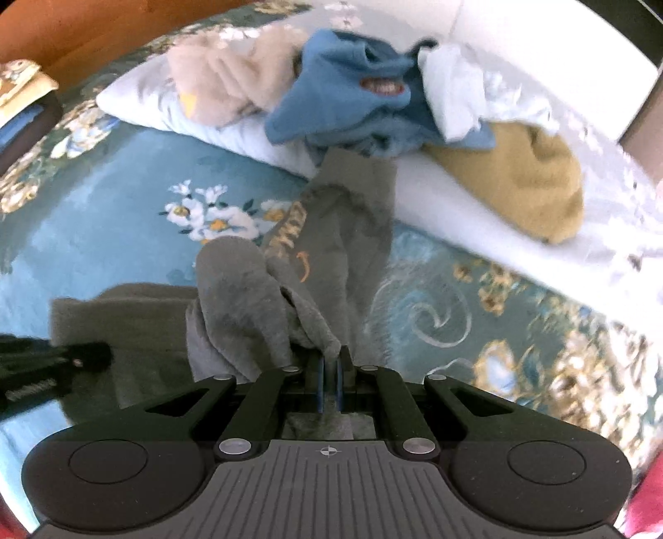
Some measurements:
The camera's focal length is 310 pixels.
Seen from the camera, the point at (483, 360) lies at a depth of 13 inches.
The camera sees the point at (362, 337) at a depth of 13 inches.
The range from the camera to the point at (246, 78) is 14 inches.
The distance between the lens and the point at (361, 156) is 15 inches.
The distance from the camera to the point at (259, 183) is 16 inches.
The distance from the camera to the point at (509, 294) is 15 inches.
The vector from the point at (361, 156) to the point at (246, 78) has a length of 8 inches.
